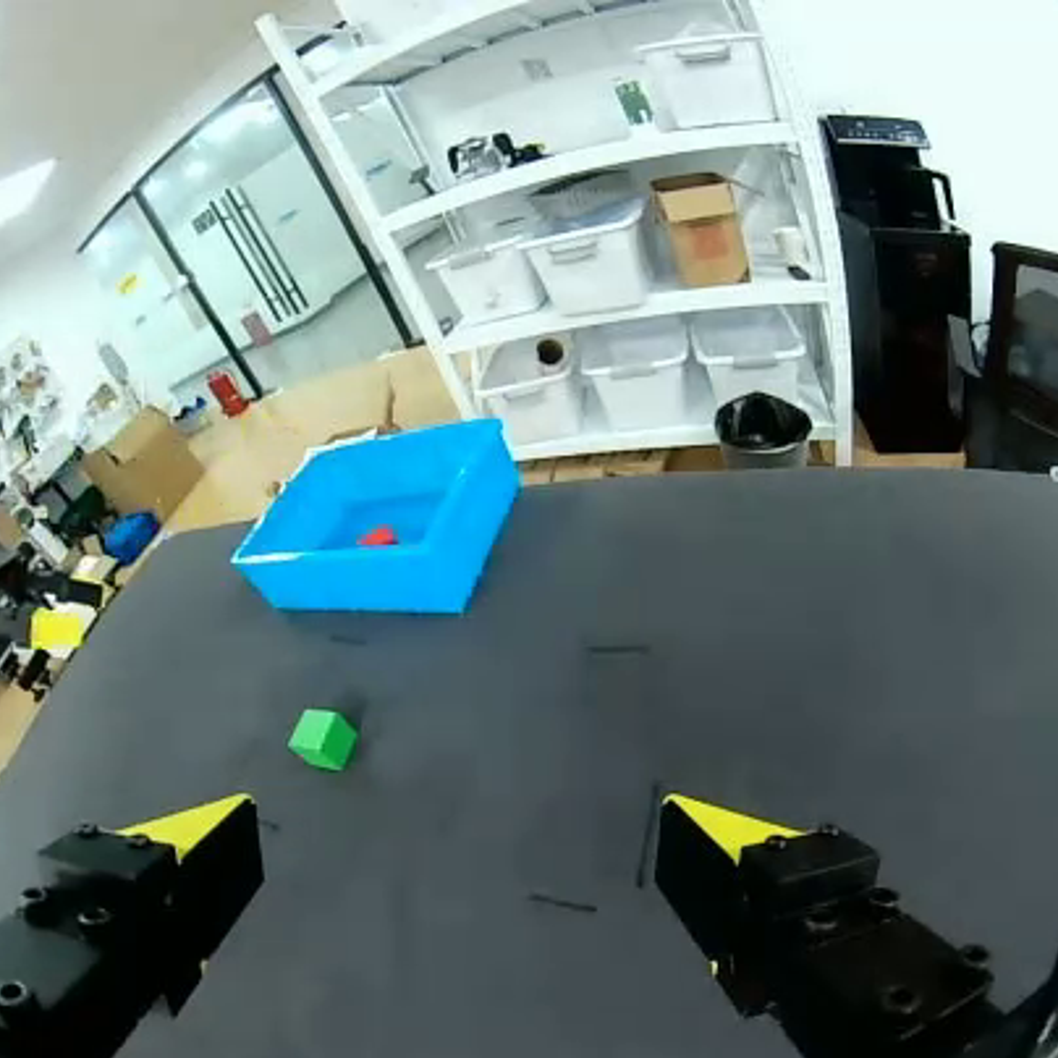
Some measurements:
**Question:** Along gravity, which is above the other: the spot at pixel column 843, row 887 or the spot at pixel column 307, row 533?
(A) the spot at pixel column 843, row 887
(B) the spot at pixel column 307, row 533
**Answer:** A

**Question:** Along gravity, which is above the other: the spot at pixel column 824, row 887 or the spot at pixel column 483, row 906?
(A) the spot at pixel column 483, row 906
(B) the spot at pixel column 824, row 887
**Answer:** B

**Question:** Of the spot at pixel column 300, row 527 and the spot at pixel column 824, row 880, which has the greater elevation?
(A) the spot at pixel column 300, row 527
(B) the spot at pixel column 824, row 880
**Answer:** B

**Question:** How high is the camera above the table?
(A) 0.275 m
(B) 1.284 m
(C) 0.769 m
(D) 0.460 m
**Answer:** A

